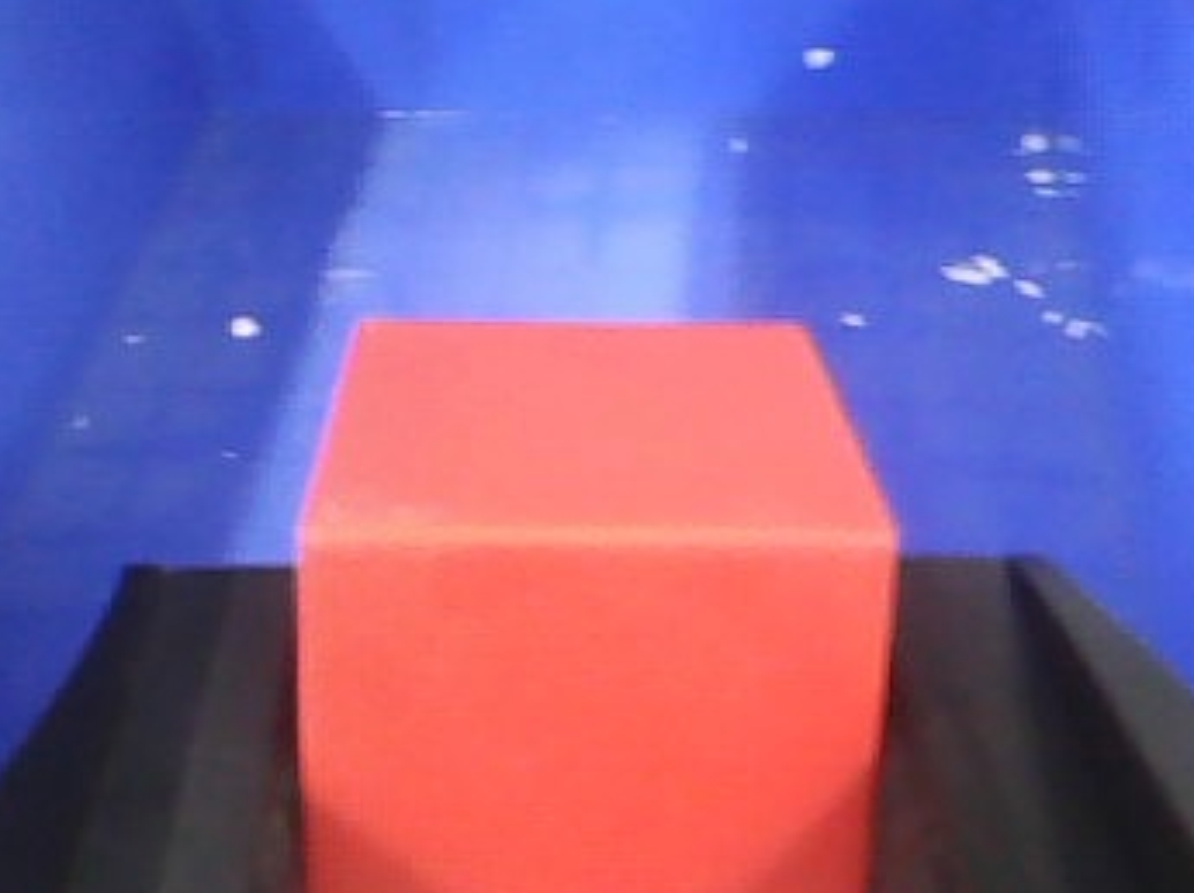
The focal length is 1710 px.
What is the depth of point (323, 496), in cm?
10.4
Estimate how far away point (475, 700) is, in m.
0.104
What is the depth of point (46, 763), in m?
0.092
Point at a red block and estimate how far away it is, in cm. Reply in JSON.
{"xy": [600, 548], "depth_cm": 10.1}
